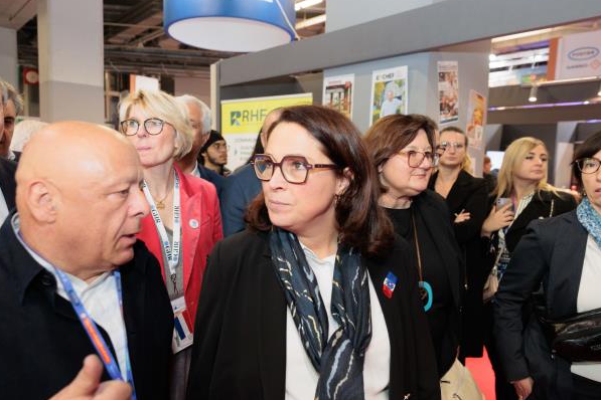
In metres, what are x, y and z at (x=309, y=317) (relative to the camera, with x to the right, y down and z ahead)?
(0.03, 0.35, 1.30)

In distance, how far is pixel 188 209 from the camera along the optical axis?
204cm

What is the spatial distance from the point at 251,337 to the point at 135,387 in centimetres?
34

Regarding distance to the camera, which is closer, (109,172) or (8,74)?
(109,172)

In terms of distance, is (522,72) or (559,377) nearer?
(559,377)

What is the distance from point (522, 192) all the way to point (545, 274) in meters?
1.54

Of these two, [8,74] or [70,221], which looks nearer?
[70,221]

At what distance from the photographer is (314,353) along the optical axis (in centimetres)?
128

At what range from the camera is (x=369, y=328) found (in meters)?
1.36

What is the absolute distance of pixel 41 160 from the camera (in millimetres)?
1016

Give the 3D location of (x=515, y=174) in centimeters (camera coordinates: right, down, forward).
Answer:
(165, -20, 339)

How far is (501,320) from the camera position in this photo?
6.88 feet

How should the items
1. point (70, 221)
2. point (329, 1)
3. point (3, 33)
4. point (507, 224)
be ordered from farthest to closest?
point (3, 33), point (329, 1), point (507, 224), point (70, 221)

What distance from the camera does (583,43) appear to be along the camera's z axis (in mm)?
8008

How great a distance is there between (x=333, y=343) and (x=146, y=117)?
1322 millimetres

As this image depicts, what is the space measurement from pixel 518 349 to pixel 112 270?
1.80 metres

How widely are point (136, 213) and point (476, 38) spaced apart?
2.92m

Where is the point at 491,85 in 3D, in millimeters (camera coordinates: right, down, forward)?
(5466, -3267, 12615)

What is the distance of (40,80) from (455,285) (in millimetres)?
7434

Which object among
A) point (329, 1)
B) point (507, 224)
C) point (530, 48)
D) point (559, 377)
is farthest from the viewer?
point (530, 48)

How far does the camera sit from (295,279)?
135 centimetres

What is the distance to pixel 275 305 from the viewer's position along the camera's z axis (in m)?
1.33

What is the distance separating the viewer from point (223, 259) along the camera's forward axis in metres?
1.42
